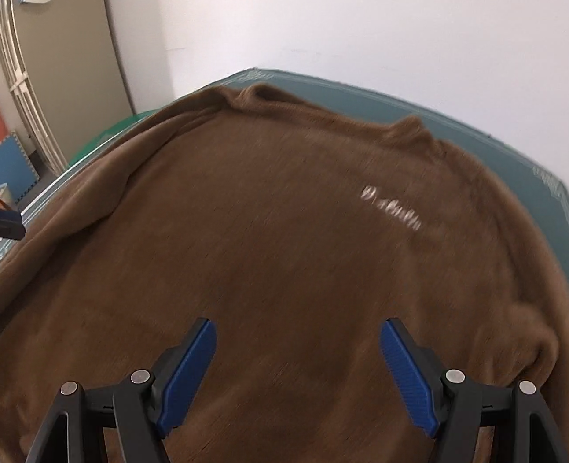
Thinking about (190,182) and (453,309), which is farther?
(190,182)

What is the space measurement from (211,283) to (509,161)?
49.3cm

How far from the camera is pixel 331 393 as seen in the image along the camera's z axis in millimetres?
138

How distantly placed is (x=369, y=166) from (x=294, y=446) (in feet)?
0.84

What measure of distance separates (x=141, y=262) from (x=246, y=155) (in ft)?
0.50

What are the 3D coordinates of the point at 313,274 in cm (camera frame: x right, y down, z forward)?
(2.1, 3.1, 19.1)

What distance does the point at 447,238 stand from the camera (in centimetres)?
21.1

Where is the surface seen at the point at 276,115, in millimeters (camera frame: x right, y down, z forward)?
(-11, -149, 329)

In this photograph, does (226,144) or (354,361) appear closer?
(354,361)

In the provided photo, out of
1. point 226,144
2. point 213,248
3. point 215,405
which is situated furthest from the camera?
point 226,144

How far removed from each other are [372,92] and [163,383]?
0.56 metres

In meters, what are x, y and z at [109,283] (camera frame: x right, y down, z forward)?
(-0.141, 0.040, 0.184)

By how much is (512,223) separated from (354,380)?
215mm

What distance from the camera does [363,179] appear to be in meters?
0.26

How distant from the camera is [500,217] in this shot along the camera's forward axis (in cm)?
21.2

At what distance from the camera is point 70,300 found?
0.17 meters

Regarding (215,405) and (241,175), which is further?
(241,175)

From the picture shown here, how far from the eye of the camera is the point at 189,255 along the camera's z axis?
0.20 m

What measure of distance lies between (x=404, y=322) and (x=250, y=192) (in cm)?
16.5

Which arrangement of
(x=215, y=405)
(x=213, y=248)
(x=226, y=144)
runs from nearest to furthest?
(x=215, y=405)
(x=213, y=248)
(x=226, y=144)

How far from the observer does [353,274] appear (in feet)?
0.62

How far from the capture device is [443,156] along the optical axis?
0.881 ft

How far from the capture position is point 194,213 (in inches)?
8.87
